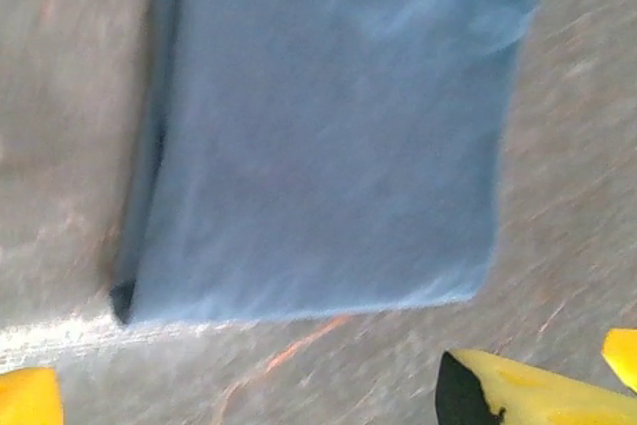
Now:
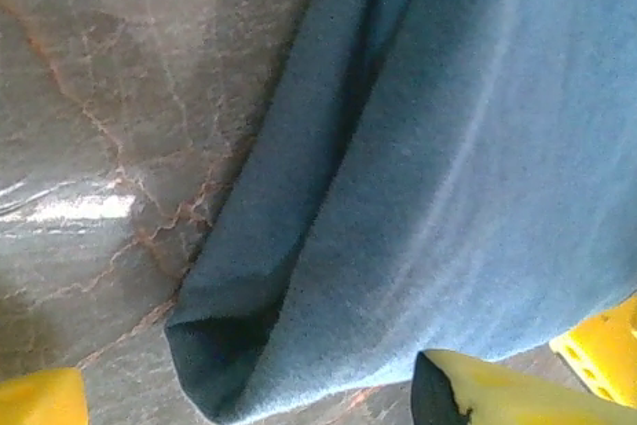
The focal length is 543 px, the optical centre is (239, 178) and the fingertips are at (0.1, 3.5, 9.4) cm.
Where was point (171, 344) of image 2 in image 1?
[111, 306]
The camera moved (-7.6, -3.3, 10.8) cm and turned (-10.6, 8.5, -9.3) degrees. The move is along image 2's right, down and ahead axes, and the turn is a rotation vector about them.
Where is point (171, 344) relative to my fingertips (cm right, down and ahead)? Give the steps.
In image 1: (111, 306)
Lens distortion: small
Corrected for the turn = (111, 306) rotated by (10.6, -8.5, 9.3) degrees = (15, 178)
Shift in y = 178 - 344 = -166 px
Pixels from centre = 178 - 178 = 0 px
Depth = (focal length * move down - pixels from centre * move ahead) / shift = (543 * (-3.3) - 0 * 10.8) / (-166) = (-1791.9 - 0) / (-166) = -1791.9 / (-166) = 10.8 cm
Right of the camera = (x - centre x) * depth / focal length = (171 - 239) * 10.8 / 543 = -1.4 cm
Down from the camera = (y - centre y) * depth / focal length = (344 - 178) * 10.8 / 543 = 3.3 cm
From the fingertips = (right, down, depth) - fingertips = (-1.4, 3.3, 10.8) - (0.1, 3.5, 9.4) = (-1.5, -0.2, 1.4) cm
Is that point where the fingertips would close? maybe
